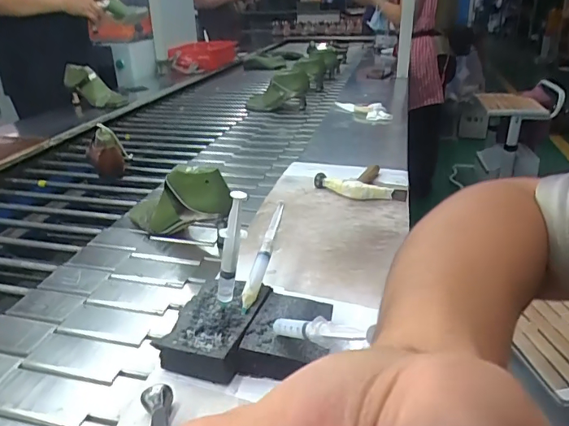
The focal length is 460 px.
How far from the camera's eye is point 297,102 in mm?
1715

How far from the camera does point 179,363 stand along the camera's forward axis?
46.0 centimetres

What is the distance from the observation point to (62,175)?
117.4 centimetres

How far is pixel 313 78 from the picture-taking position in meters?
1.940

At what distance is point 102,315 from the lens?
0.646 meters

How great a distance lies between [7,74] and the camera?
5.685 ft

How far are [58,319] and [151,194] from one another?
421 mm

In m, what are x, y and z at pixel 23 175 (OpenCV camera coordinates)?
(-0.668, -0.097, 1.189)

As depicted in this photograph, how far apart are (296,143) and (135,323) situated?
781 millimetres

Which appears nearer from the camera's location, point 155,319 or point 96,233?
point 155,319

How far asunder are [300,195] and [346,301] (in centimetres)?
32.3

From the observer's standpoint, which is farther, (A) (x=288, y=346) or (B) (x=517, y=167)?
(B) (x=517, y=167)

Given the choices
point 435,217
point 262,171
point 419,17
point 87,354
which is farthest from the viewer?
point 419,17

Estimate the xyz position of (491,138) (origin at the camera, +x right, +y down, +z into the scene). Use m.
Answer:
(1.210, -0.435, 2.703)

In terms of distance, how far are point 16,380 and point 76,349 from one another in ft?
0.229

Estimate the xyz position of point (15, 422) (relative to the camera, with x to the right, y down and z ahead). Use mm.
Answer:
(-284, 221, 489)

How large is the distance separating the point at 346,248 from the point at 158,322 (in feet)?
0.936

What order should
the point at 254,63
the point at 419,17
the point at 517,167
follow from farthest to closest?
the point at 254,63 → the point at 517,167 → the point at 419,17

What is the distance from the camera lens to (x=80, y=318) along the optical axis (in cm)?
63.9

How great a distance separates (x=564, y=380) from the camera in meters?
0.804

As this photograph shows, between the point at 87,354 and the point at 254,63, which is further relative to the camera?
the point at 254,63

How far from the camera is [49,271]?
2.499ft

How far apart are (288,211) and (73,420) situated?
420 mm
